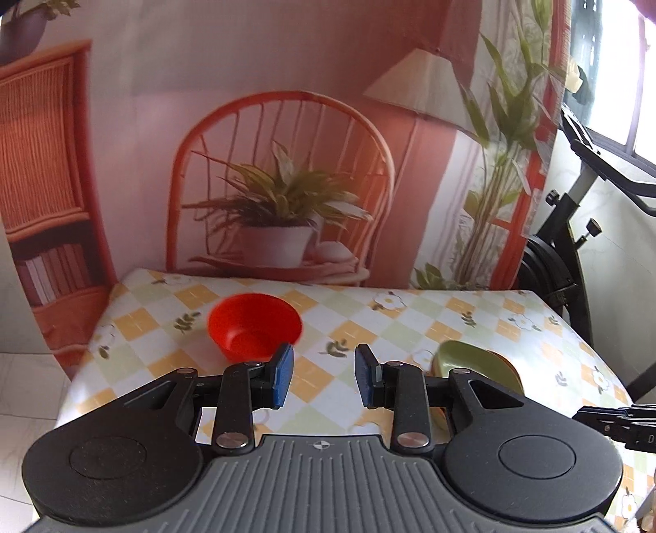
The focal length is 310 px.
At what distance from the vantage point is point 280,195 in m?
0.53

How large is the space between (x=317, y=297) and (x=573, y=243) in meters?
0.82

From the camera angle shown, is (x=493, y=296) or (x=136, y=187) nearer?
(x=136, y=187)

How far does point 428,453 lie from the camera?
0.184 ft

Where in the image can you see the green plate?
(472,363)

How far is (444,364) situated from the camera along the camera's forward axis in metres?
0.39

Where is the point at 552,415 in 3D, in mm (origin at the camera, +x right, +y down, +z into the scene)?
(60, 36, 57)

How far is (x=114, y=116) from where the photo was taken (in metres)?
0.33

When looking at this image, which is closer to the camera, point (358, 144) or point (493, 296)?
point (358, 144)

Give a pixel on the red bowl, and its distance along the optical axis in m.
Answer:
[254, 330], 0.419 m

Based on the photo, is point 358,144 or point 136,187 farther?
point 358,144

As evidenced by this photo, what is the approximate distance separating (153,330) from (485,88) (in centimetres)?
76.9

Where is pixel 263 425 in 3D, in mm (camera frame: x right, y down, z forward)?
(-65, 165, 308)

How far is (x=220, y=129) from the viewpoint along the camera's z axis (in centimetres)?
41.5

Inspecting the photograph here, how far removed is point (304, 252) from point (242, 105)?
0.32 metres

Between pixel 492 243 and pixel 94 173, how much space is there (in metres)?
0.92

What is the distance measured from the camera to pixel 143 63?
0.30 m

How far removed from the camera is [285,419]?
0.32 meters

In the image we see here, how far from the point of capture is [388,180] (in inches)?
22.49
